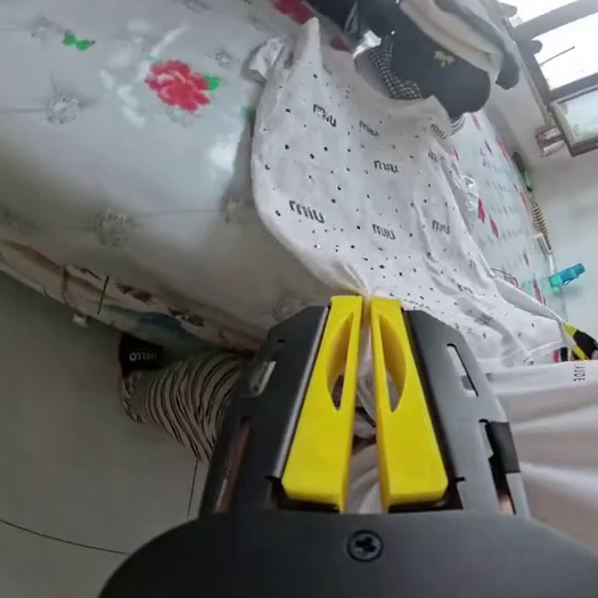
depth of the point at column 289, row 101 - 0.40 meters
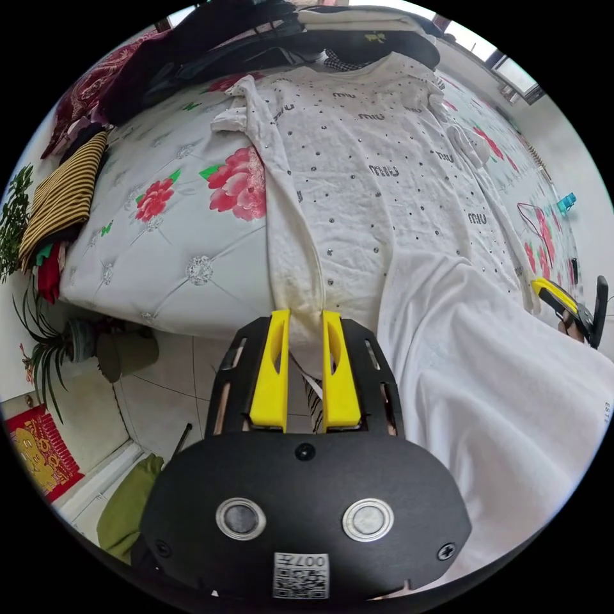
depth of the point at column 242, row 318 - 0.18 meters
